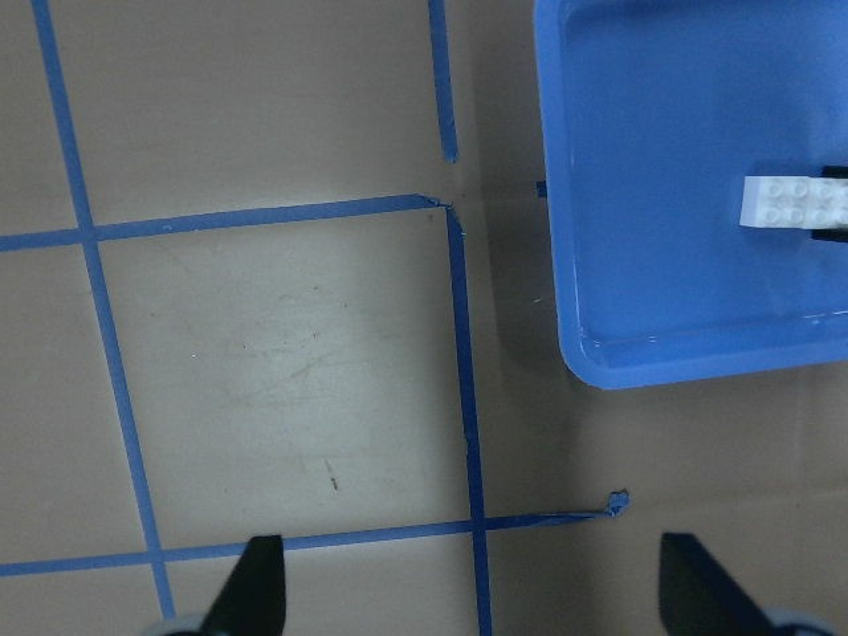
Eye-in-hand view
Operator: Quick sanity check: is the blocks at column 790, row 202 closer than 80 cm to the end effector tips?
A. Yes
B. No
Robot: A.
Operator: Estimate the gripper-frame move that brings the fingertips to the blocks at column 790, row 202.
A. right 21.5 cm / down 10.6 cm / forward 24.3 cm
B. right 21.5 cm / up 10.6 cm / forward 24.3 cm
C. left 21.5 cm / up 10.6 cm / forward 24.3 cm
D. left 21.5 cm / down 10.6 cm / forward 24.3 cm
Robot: B.
